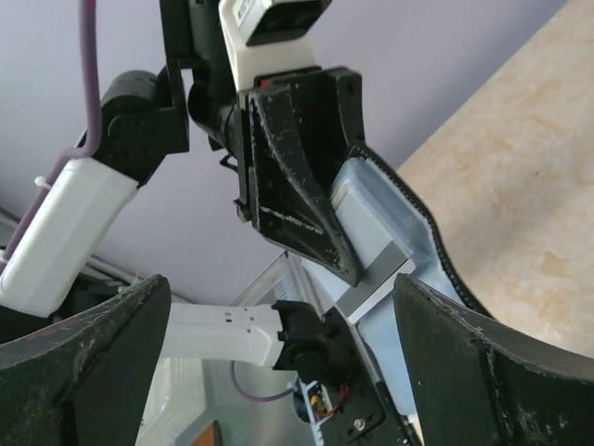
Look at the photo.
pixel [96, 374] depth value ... 8.9 cm.
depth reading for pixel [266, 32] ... 22.1 cm.
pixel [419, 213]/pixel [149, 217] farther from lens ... Pixel [149, 217].
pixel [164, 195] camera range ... 71.4 cm.
